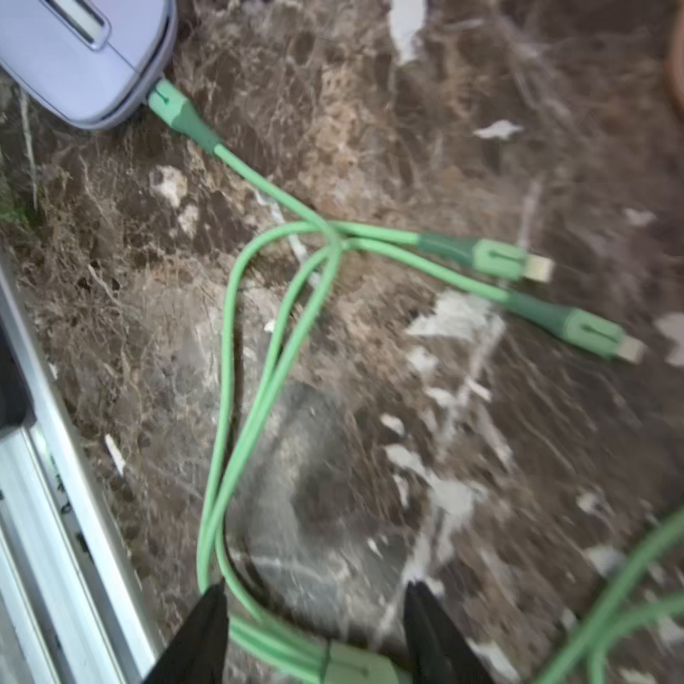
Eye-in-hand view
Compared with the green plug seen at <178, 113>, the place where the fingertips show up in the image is lower.
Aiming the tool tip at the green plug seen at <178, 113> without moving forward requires 4.9 cm left and 9.5 cm up.
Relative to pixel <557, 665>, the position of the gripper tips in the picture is higher.
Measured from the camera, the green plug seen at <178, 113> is 13.6 cm away.
